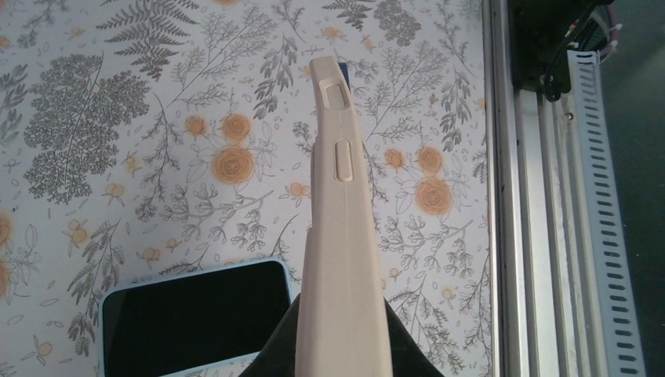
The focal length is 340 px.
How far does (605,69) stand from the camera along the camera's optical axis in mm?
431

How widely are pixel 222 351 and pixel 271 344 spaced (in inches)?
9.53

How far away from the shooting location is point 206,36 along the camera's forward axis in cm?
36.6

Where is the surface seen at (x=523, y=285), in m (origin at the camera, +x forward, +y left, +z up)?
(0.332, -0.187, -0.096)

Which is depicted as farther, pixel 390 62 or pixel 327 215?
pixel 390 62

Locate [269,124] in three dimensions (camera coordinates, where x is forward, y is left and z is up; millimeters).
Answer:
(346, 66, 64)

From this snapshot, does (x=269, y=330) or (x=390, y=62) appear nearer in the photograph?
(x=269, y=330)

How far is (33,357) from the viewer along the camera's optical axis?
26.0cm

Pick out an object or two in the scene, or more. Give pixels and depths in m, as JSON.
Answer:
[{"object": "rail", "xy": [541, 196], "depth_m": 0.364}, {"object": "phone case", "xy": [343, 259], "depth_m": 0.066}]

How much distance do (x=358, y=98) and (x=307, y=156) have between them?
9.0 cm

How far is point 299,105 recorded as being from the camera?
35.7cm

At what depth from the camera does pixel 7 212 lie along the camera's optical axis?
28.7 centimetres

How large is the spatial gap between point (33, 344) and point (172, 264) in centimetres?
11.3

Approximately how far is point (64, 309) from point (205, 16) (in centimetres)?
31.5

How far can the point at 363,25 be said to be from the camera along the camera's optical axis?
40.1 centimetres

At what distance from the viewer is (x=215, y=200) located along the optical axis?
0.316 m

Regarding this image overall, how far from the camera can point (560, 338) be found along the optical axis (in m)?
0.323

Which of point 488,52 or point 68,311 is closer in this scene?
point 68,311
